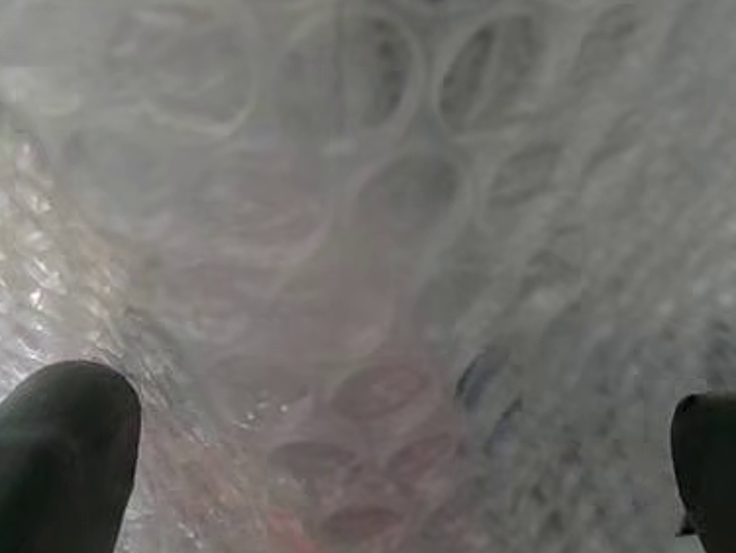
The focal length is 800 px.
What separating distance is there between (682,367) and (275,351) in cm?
8.0

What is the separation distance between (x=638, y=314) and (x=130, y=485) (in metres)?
0.08

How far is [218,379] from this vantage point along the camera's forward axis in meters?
0.10

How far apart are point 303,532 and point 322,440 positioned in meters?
0.02

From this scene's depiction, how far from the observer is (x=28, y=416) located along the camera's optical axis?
0.257ft

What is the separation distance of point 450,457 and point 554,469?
0.078 feet

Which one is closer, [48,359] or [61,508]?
[61,508]

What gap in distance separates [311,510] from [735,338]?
0.295 ft

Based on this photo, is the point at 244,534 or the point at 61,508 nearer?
the point at 61,508

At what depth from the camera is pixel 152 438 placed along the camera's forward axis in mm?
106

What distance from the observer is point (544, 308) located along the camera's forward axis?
0.341 feet

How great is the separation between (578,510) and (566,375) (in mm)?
28

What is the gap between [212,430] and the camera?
0.10 meters

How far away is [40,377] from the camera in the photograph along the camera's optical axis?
0.09m

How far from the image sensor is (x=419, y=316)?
0.09m

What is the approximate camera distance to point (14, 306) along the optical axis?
110 mm

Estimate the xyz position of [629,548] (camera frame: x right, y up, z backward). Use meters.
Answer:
(0.045, -0.047, -0.140)

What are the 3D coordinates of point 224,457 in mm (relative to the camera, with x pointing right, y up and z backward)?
(-19, -24, -104)

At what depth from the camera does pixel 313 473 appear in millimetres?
102

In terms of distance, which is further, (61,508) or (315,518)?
(315,518)

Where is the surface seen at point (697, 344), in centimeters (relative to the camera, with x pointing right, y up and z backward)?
(5.7, -1.2, -14.1)
